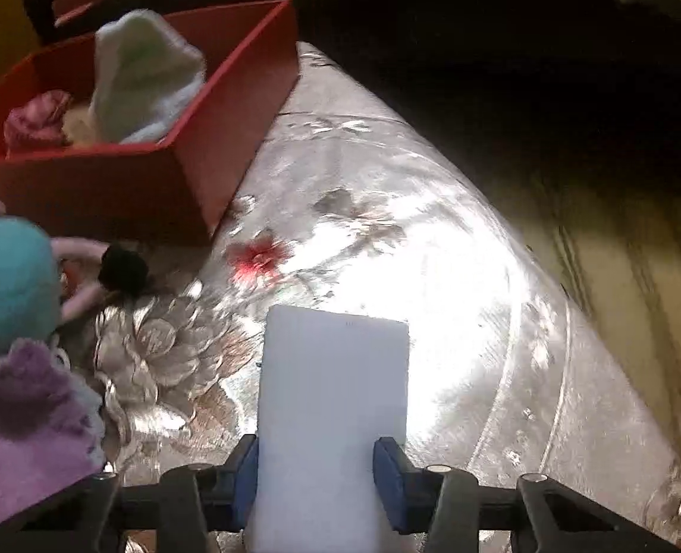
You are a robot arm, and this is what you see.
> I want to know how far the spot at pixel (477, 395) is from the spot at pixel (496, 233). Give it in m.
Around 0.092 meters.
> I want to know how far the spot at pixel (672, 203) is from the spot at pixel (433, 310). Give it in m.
Around 0.704 meters.
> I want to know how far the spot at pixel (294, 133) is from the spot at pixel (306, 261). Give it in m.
Around 0.109 meters.
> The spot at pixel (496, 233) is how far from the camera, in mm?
Around 230 millimeters.
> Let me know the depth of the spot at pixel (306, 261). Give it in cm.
Around 22.5 centimeters.
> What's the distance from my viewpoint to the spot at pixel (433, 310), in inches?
Around 8.1 inches.
